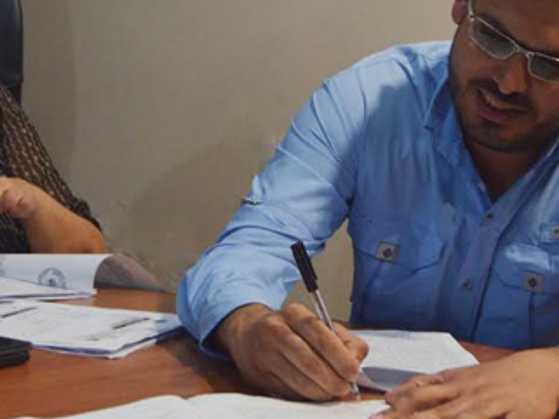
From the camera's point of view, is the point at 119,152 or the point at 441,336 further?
the point at 119,152

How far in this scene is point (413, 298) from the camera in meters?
1.77

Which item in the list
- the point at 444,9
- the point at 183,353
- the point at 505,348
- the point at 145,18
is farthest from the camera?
the point at 145,18

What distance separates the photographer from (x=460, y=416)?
3.83 feet

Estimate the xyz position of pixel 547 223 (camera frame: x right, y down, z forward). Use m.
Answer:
(0.37, 0.02, 1.72)

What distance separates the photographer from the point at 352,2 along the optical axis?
2.78 m

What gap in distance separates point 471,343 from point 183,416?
0.65m

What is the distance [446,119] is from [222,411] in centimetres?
75

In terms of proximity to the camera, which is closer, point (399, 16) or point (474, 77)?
point (474, 77)

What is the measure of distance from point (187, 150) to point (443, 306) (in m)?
1.45

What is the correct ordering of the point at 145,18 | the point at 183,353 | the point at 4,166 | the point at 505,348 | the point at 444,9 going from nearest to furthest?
the point at 183,353 < the point at 505,348 < the point at 4,166 < the point at 444,9 < the point at 145,18

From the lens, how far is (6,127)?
2235mm

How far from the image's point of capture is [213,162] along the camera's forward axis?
306cm

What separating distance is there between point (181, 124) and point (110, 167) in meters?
0.31

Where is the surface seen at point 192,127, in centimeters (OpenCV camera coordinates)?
(-22, -21, 310)

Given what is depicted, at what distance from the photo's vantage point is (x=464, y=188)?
1.75m

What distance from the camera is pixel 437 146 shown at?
1.77m

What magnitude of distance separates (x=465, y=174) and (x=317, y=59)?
1.15 meters

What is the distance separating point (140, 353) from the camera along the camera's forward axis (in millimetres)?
1414

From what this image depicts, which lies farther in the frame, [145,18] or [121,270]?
[145,18]

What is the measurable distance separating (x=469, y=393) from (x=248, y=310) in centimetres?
30

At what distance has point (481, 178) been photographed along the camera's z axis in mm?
1756

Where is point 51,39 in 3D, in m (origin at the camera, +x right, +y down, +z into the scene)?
(-0.65, -0.49, 3.43)
